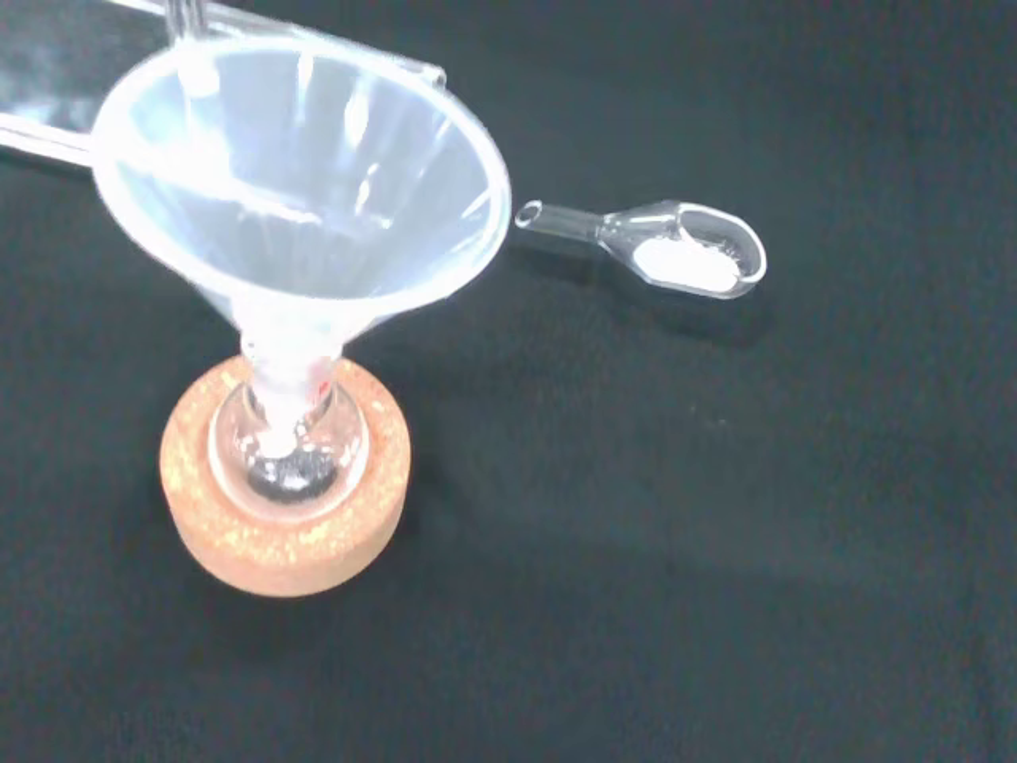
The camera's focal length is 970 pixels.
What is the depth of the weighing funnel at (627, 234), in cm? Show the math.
Real size ≈ 10.9 cm
Edges: (518, 212), (766, 264)
Size in pixels = √((766 - 518)² + (264 - 212)²) = 253 px
Distance from the camera = focal length × real size / size in pixels = 970 × 10.9 / 253 = 41.8 cm
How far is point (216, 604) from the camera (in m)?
0.32
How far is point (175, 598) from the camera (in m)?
0.32
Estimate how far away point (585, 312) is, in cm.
40.2
